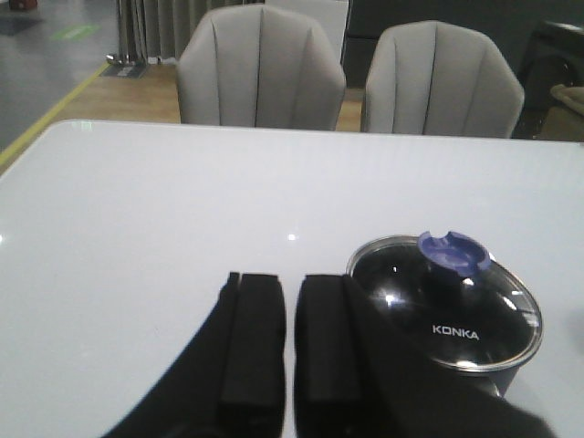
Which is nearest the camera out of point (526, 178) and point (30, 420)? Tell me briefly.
Point (30, 420).
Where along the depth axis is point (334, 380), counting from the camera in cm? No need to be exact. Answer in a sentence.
I'd estimate 8 cm.
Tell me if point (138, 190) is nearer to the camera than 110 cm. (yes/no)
yes
